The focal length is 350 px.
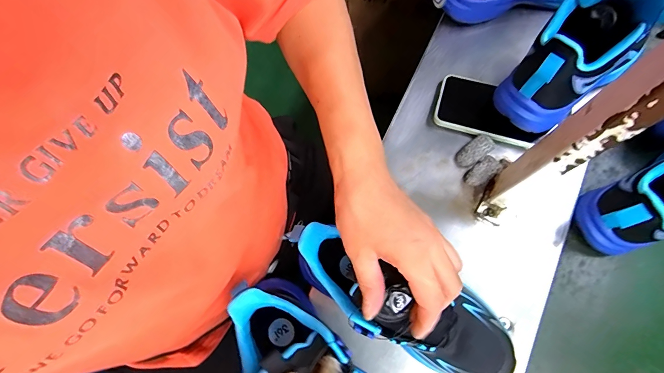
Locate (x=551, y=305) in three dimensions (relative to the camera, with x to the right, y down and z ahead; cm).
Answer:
(25.1, 13.5, 40.1)

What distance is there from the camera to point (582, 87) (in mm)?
373

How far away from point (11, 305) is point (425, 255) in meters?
0.225

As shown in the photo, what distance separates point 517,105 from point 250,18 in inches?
12.00

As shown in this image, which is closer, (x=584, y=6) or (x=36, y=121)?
(x=36, y=121)

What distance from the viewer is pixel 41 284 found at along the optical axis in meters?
0.159

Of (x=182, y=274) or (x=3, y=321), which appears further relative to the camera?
(x=182, y=274)

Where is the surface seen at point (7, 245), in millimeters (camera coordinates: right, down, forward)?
(-135, 24, 146)

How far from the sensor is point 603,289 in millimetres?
402

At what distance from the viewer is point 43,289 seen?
0.521ft

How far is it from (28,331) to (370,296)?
0.201 metres

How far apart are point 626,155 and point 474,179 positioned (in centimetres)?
21.7

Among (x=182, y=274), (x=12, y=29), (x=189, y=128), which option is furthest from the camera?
(x=182, y=274)

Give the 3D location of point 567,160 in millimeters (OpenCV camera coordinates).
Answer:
(184, -20, 275)

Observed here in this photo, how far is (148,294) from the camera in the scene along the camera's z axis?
227 millimetres

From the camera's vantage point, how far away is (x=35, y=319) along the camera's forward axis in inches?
6.32

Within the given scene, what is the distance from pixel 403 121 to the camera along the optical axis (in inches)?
18.32

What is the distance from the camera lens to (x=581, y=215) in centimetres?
40.5

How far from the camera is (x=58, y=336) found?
0.175 meters

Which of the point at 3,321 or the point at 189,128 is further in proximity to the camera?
the point at 189,128

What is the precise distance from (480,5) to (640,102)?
1.106 feet

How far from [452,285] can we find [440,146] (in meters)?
0.229

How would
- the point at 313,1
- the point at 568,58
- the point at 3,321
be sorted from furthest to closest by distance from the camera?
the point at 568,58
the point at 313,1
the point at 3,321
